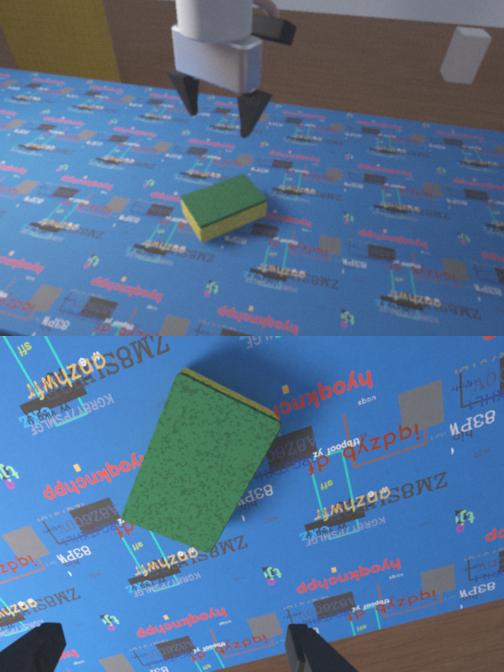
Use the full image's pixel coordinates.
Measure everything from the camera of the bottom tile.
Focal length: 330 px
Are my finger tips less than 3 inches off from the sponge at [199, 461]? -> nope
